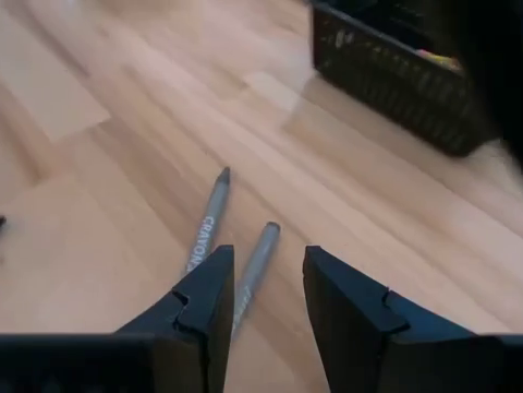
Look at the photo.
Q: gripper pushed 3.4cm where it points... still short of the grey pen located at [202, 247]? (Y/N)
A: Y.
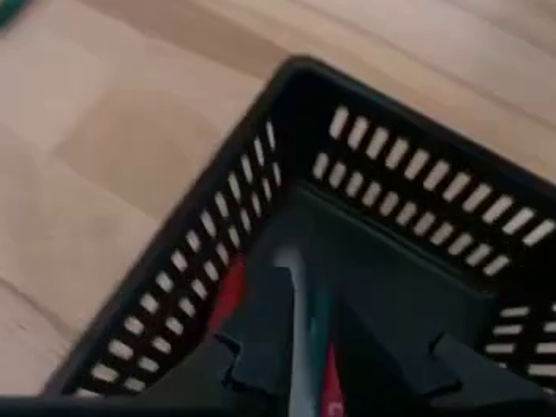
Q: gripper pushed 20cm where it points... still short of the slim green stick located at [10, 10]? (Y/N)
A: N.
